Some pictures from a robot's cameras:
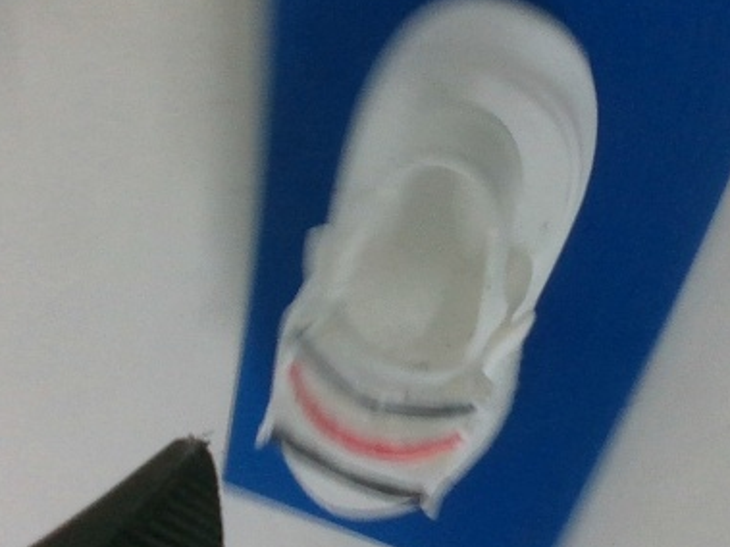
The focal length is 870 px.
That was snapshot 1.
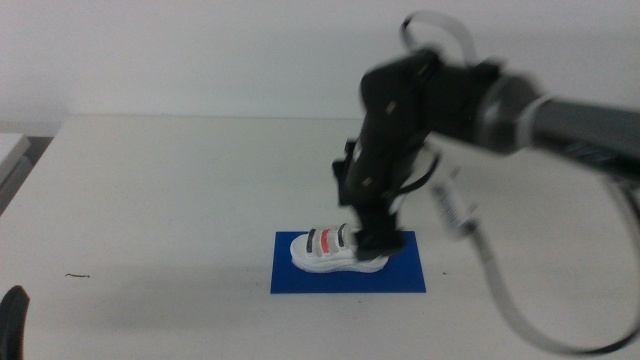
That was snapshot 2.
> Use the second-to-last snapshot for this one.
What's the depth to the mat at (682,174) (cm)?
Roughly 17.0 cm.
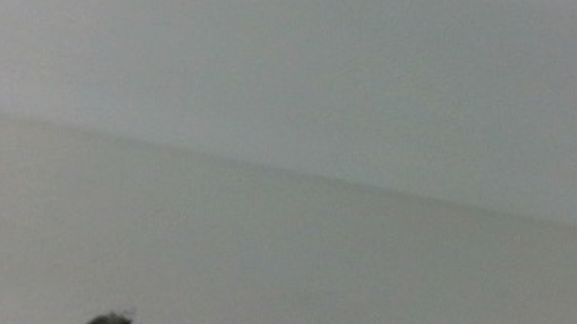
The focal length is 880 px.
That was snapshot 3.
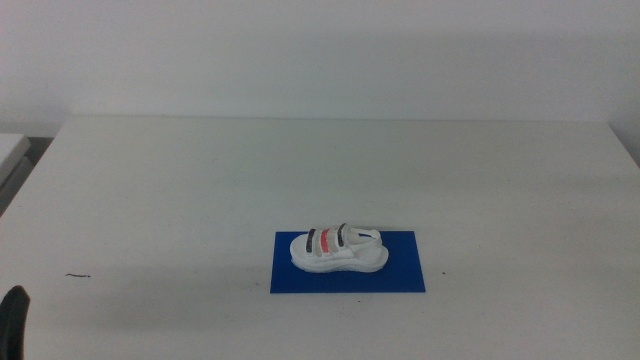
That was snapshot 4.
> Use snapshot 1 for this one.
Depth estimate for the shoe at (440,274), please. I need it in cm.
18.5 cm, roughly.
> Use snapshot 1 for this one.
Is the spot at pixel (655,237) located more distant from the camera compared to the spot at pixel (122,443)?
Nope
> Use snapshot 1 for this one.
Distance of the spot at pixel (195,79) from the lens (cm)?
Depth: 18.7 cm.
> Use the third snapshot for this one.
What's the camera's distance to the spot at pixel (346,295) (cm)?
Roughly 59.0 cm from the viewpoint.
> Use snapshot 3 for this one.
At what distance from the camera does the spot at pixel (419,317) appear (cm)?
Depth: 57.2 cm.
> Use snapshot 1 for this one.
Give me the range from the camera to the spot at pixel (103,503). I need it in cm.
Somewhere near 10.1 cm.
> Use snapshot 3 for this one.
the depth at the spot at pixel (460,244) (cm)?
The depth is 64.3 cm.
